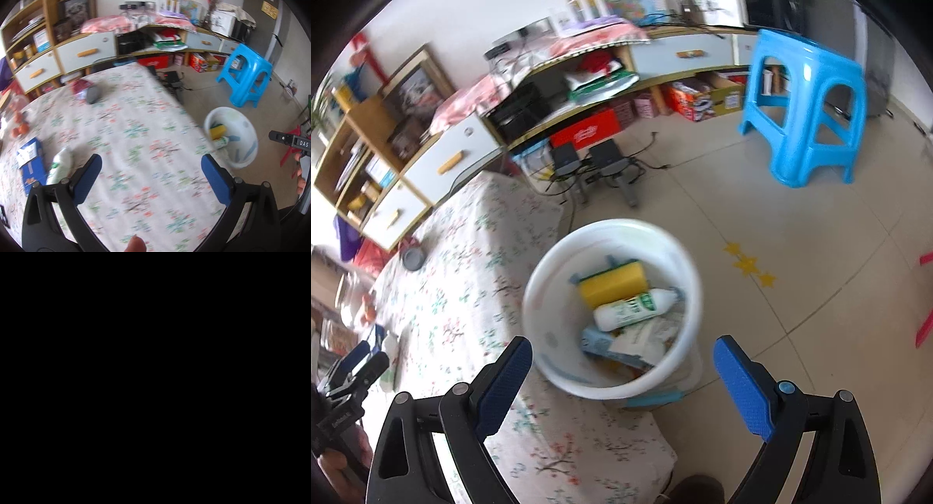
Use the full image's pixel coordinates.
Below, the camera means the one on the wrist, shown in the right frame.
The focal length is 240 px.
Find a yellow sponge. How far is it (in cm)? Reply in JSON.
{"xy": [613, 286], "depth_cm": 31.1}
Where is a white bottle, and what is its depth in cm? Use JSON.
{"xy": [634, 308], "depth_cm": 31.3}
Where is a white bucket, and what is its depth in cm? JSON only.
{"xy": [672, 249], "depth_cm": 22.6}
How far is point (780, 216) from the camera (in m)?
0.542
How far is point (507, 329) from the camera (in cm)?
22.7
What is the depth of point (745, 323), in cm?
46.0
